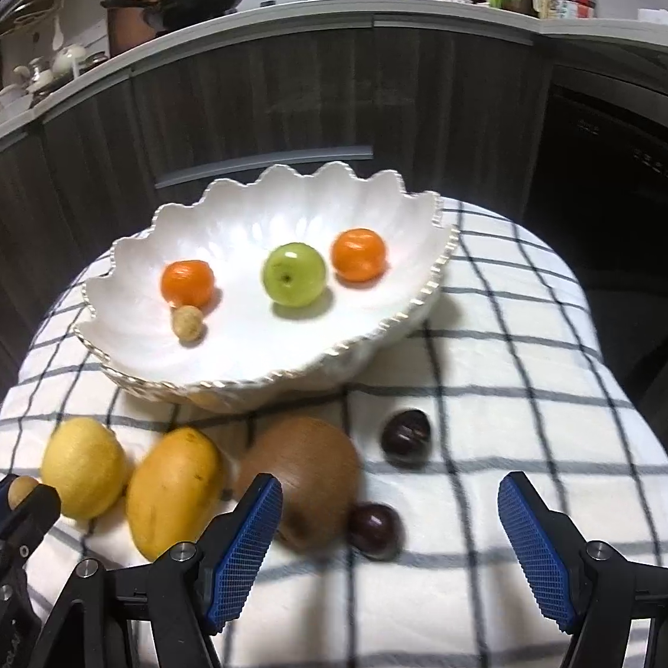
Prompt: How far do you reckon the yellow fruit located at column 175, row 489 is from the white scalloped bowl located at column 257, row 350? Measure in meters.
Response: About 0.120 meters, straight-line.

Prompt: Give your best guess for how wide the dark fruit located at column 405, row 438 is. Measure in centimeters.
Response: 2.6 centimeters or so.

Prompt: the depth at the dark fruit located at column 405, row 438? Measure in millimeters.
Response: 186 millimeters or so.

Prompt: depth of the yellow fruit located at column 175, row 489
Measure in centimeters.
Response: I'd say 15.0 centimeters.

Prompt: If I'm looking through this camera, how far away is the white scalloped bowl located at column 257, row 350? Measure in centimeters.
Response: I'd say 24.3 centimeters.

